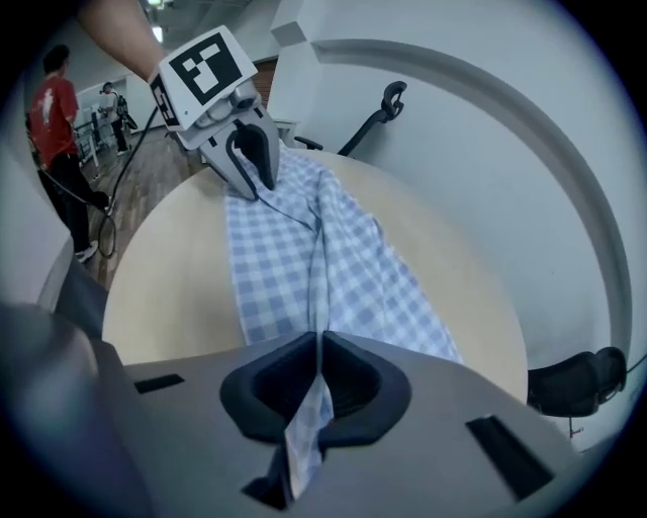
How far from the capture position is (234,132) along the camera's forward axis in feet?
0.447

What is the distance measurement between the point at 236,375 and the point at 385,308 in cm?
14.3

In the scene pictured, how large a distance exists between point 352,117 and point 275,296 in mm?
1325

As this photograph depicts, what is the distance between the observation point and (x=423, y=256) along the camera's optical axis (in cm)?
24.9

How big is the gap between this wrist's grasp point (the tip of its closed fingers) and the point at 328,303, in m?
0.028

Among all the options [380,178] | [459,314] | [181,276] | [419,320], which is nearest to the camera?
[181,276]

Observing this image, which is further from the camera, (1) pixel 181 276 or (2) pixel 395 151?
(2) pixel 395 151

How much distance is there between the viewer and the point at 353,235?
0.199 metres

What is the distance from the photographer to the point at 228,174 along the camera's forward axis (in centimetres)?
15.8

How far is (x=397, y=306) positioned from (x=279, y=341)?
128 millimetres

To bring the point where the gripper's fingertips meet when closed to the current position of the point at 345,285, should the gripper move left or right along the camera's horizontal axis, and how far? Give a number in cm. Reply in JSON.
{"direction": "right", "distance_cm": 3.1}

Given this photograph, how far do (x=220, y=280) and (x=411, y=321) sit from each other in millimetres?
199

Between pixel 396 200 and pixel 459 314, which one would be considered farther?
pixel 396 200

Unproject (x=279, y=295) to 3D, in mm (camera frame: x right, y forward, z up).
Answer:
(-36, 129, -35)

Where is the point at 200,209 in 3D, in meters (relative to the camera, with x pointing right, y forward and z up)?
(-0.159, 0.169, 0.060)

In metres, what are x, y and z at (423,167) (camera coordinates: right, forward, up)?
(0.628, 0.764, 0.540)

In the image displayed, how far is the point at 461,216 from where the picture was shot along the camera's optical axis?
2.359ft

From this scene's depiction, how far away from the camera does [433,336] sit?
5.57 inches

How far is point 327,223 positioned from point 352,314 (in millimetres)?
105

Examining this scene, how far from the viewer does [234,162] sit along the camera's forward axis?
0.156 meters

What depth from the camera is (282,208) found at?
205mm

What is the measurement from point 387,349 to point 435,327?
13.2 cm

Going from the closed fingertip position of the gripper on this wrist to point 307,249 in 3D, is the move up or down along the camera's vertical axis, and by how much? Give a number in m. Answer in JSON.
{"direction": "up", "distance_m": 0.060}

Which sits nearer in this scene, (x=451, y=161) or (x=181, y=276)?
(x=181, y=276)

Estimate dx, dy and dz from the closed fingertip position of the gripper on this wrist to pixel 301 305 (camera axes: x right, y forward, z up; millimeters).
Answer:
(-9, 22, 10)

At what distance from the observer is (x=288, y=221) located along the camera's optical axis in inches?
7.69

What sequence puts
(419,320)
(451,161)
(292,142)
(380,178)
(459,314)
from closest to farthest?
1. (419,320)
2. (459,314)
3. (380,178)
4. (451,161)
5. (292,142)
